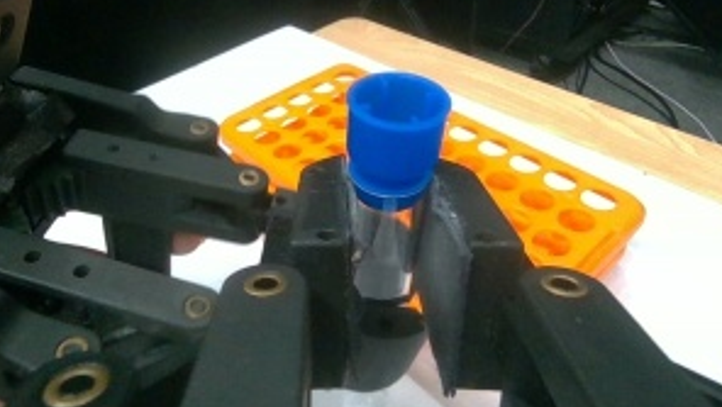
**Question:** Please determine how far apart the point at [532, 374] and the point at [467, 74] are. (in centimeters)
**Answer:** 48.7 centimeters

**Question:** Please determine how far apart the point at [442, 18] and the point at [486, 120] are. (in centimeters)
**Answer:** 126.7 centimeters

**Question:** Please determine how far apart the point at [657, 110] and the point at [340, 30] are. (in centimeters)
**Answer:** 126.3 centimeters

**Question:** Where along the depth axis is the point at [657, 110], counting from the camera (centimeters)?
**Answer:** 153.6 centimeters

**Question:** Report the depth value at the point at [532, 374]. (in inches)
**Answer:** 2.8 inches

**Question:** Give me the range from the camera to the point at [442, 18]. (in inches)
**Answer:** 62.6 inches

